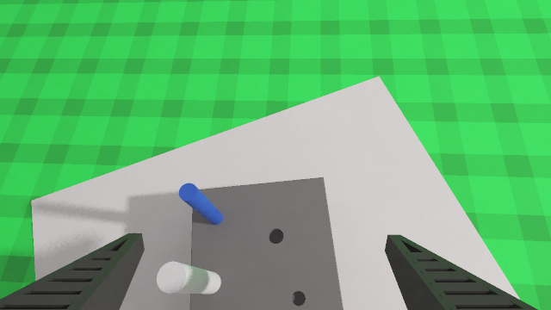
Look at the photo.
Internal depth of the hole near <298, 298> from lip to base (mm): 4
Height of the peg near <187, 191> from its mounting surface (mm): 52
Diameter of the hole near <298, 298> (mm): 7
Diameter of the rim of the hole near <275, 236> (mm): 9
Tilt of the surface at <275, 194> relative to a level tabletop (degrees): 0
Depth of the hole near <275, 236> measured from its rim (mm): 6
